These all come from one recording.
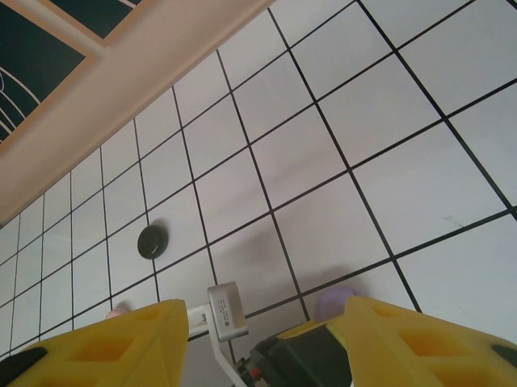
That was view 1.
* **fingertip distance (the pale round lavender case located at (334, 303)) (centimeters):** 21.7
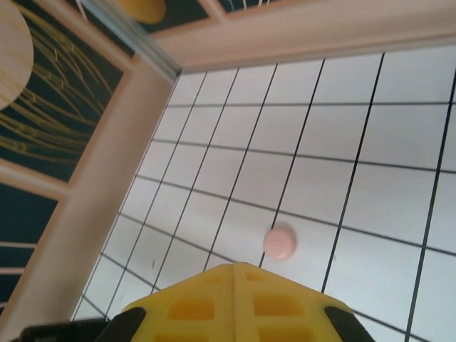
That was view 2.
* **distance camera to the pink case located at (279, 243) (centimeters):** 41.6
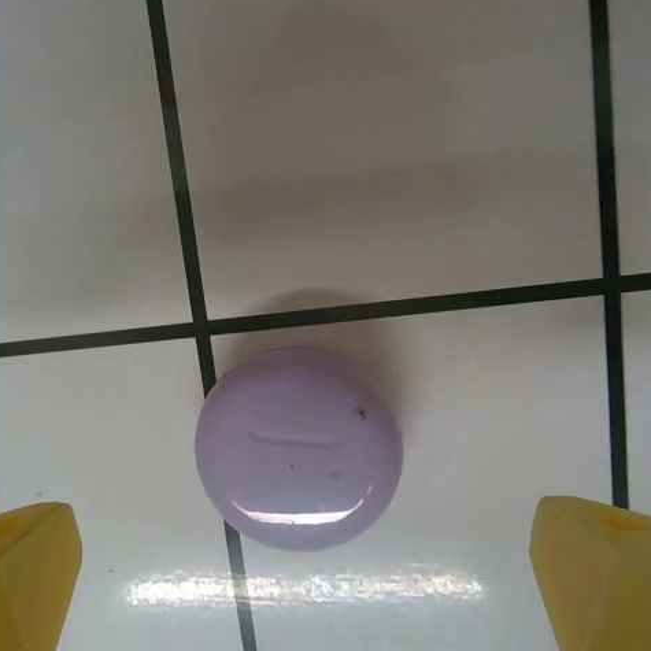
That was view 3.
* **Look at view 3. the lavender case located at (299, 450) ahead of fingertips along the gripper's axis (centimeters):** 3.0
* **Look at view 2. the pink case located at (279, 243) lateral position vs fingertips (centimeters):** 7.4 right
